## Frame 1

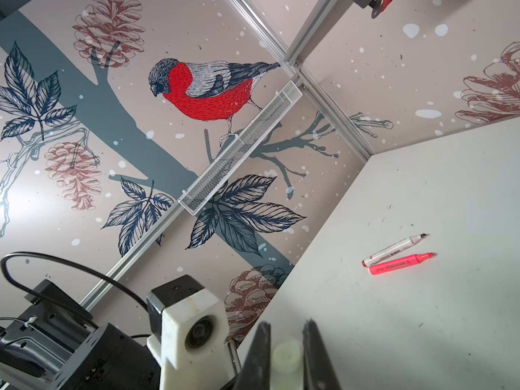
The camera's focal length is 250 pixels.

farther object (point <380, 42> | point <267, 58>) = point <267, 58>
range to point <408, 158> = 0.629 meters
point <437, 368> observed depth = 0.282 meters
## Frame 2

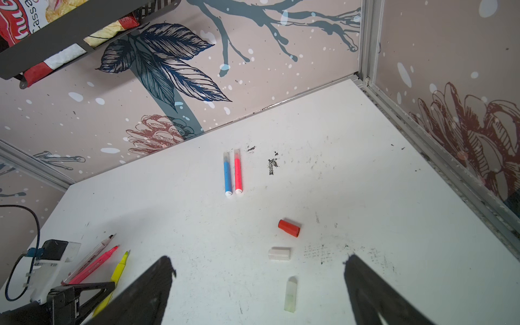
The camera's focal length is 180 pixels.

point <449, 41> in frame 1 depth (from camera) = 0.462 meters
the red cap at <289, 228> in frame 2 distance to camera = 0.333 meters
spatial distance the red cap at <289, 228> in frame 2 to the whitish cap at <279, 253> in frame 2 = 0.044 meters
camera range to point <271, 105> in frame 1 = 0.741 meters
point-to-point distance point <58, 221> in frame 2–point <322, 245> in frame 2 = 0.841 meters
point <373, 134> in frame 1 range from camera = 0.805 meters
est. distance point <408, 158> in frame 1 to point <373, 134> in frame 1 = 0.204 meters
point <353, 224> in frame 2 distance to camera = 0.313 meters
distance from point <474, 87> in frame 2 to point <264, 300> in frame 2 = 0.455 meters
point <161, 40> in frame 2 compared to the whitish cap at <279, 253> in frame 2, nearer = the whitish cap at <279, 253> in frame 2
